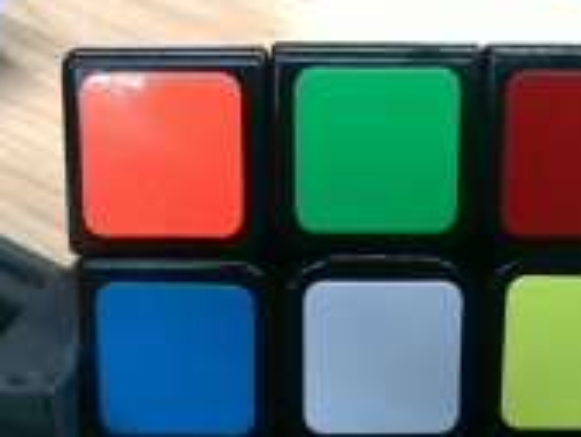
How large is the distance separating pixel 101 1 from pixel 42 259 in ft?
0.81

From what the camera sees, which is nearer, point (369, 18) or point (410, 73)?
point (410, 73)

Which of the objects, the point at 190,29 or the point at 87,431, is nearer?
the point at 87,431

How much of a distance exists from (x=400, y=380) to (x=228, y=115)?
3.1 centimetres

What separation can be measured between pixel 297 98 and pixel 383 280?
1.9 cm

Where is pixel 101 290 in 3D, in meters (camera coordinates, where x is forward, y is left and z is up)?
(0.074, 0.019, -0.007)

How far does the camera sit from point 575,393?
7.5 cm

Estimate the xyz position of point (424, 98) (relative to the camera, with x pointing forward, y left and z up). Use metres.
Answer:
(0.072, -0.013, 0.011)

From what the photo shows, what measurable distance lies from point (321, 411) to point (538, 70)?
0.128 feet

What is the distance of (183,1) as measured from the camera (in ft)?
1.35

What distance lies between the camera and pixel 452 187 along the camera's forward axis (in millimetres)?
73

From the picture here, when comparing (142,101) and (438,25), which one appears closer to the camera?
(142,101)

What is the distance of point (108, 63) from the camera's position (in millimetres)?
71

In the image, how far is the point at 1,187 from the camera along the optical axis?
270 mm

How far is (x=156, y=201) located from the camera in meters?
0.07

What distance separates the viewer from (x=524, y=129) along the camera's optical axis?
7.2 cm

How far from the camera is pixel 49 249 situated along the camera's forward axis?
0.24 m
